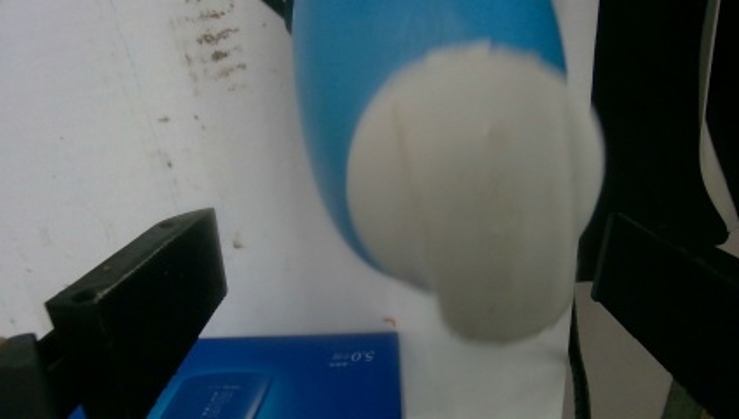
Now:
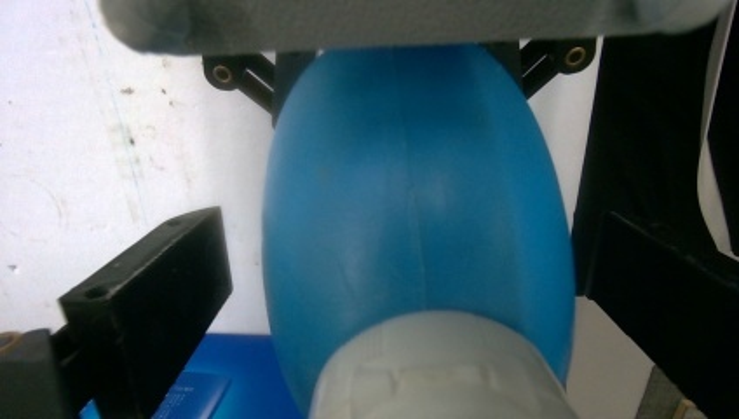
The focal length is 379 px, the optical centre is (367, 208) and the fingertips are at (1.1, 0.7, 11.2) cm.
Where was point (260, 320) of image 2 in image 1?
[293, 321]
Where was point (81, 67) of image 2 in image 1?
[122, 101]
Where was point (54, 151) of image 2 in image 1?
[101, 178]
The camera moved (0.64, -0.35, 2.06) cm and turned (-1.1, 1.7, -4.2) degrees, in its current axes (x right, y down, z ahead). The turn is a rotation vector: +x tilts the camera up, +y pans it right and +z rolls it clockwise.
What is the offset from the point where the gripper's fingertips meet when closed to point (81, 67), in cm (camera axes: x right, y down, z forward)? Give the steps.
In image 1: (122, 101)
Lens distortion: small
Corrected for the turn = (122, 101) rotated by (1.1, -1.7, 4.2) degrees = (113, 72)
Parallax in x = 113 - 81 = 32 px
Pixels from centre = 113 - 367 = -254 px
Depth = (focal length × move right - pixels from centre × move ahead) / parallax = (379 × 0.64 - (-254) × 2.06) / 32 = (242.56 - (-523.24)) / 32 = 765.8 / 32 = 23.9 cm
Right of the camera ≈ -18.3 cm
Down from the camera ≈ -9.1 cm
From the fingertips = (right, down, depth) - fingertips = (-18.3, -9.1, 23.9) - (1.1, 0.7, 11.2) = (-19.4, -9.8, 12.7) cm
Between the fingers? no
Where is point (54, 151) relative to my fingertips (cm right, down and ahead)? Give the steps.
In image 1: (101, 178)
Lens distortion: small
Corrected for the turn = (101, 178) rotated by (1.1, -1.7, 4.2) degrees = (87, 150)
Parallax in x = 87 - 54 = 33 px
Pixels from centre = 87 - 367 = -280 px
Depth = (focal length × move right - pixels from centre × move ahead) / parallax = (379 × 0.64 - (-280) × 2.06) / 33 = (242.56 - (-576.8)) / 33 = 819.36 / 33 = 24.8 cm
Right of the camera ≈ -20.8 cm
Down from the camera ≈ -3.8 cm
From the fingertips = (right, down, depth) - fingertips = (-20.8, -3.8, 24.8) - (1.1, 0.7, 11.2) = (-21.9, -4.5, 13.6) cm
Between the fingers? no
